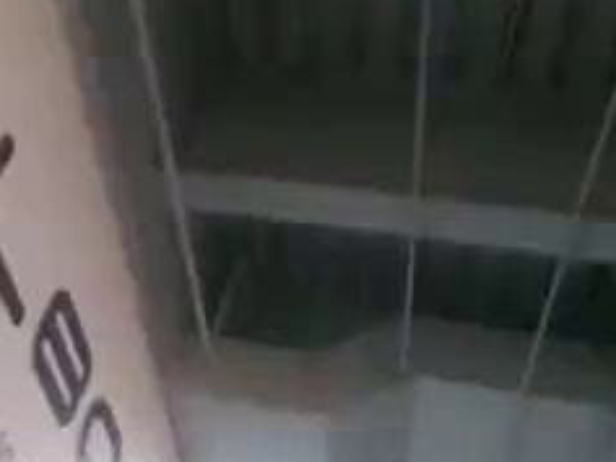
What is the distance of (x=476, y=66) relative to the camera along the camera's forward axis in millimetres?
4244

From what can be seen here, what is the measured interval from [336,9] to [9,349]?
2225 millimetres

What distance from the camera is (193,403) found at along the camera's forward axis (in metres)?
5.35

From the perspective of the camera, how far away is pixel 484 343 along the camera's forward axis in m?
5.08

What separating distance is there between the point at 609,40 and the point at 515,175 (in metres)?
0.63

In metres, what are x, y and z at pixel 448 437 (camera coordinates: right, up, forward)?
(0.831, -1.253, 5.358)

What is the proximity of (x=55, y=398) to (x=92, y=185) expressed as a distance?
1.00 meters

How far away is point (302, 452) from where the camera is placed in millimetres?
5328

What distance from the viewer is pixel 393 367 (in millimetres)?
5134

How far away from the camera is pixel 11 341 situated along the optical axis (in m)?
3.33

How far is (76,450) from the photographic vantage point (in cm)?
414.6

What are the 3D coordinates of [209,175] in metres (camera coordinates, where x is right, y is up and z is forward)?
(-0.511, 0.280, 4.431)

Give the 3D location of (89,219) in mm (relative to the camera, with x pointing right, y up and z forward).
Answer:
(-1016, 61, 3950)

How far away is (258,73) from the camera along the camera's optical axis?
15.807 feet

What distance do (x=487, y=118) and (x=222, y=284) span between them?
83.12 inches

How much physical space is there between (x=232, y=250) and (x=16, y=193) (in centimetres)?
254.5

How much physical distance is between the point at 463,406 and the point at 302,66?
2088mm

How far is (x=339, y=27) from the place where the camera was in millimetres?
4389
